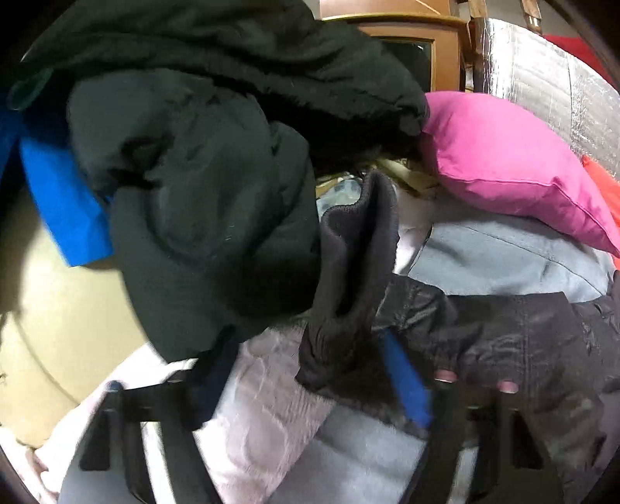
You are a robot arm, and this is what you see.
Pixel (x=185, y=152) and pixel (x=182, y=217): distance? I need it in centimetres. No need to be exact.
3
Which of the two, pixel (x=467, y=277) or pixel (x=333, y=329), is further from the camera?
pixel (x=467, y=277)
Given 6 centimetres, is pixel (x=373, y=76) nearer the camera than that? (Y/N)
N
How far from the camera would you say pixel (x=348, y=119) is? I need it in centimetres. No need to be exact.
16
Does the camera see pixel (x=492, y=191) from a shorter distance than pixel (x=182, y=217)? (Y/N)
N
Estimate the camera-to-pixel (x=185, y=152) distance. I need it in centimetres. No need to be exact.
9
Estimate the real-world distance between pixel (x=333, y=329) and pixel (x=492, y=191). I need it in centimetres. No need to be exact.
17
